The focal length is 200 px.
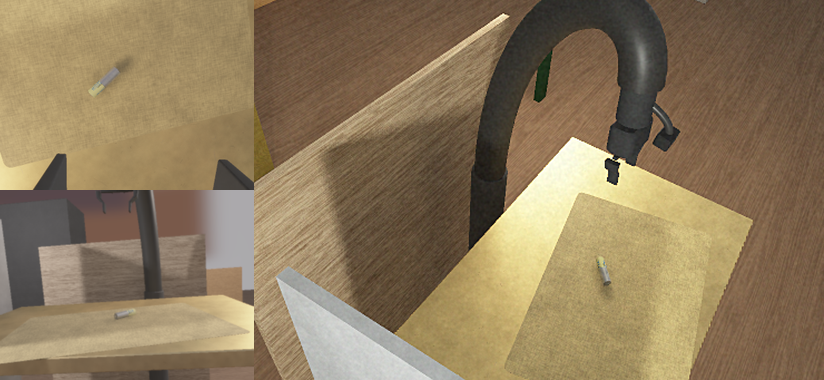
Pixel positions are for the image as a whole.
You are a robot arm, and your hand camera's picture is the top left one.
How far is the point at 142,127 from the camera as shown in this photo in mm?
401

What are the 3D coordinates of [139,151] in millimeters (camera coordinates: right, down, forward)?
(25, 112, 407)

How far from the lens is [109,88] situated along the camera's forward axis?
38.1 centimetres

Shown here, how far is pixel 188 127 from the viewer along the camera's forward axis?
416 millimetres

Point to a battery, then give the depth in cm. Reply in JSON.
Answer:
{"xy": [104, 81], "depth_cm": 36.0}

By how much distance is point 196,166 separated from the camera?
43.0 cm

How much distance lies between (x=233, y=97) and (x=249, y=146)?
0.367 feet

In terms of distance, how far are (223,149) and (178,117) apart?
0.394 ft

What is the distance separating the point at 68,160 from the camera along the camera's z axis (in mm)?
388

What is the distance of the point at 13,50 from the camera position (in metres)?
0.347

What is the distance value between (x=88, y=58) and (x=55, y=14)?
94mm

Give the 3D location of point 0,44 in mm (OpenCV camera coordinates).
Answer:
(-221, -89, 342)

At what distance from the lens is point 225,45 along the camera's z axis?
40.4 centimetres

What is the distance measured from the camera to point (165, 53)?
0.389 m

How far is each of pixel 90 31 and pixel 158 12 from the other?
128 mm
